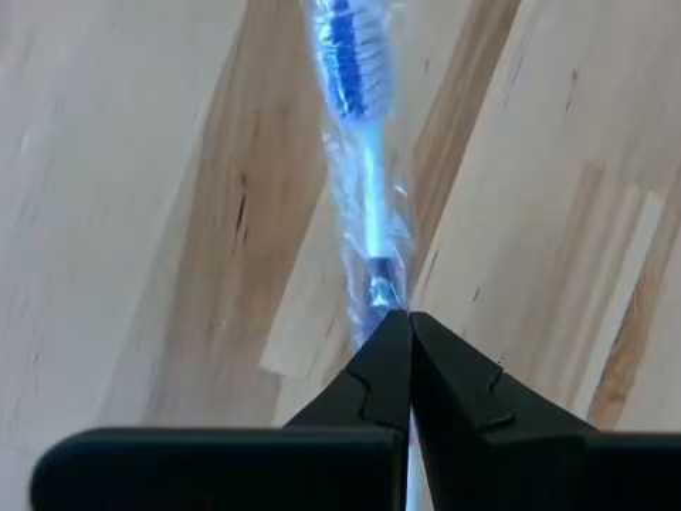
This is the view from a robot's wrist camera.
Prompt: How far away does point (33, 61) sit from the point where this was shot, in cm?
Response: 14.2 cm

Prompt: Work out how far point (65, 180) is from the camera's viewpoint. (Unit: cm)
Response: 14.6 cm

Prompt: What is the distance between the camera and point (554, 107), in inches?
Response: 6.5 in

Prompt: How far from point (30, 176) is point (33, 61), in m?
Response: 0.034 m

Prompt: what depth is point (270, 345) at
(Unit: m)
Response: 0.158 m

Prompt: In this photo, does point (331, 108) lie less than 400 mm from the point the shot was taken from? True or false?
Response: true

